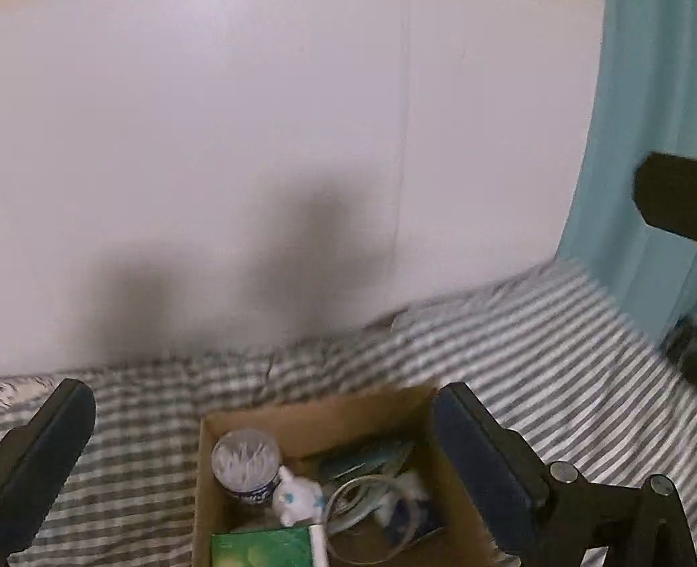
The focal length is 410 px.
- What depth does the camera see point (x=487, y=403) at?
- Around 44 centimeters.
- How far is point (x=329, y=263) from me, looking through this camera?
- Around 46 centimeters.
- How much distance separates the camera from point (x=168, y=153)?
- Around 32 centimeters.
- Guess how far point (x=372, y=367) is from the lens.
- Around 45 centimeters.
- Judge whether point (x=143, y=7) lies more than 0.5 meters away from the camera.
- Nope.
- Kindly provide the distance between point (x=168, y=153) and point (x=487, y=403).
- Around 42 centimeters.
